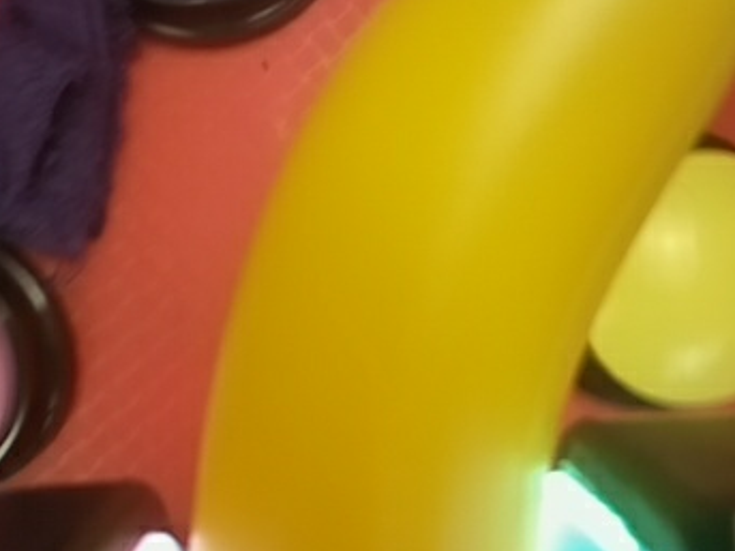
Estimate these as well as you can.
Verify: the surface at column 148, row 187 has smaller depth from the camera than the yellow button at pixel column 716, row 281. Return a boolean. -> false
